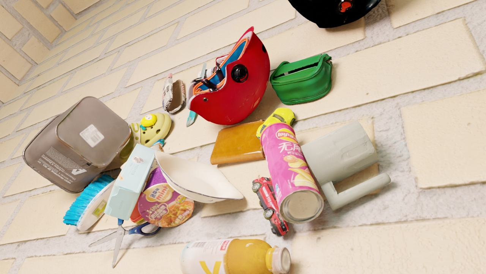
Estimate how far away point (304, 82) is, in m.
0.76
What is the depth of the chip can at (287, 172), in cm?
61.0
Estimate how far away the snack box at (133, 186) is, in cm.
72.8
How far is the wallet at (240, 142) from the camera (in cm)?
78.3
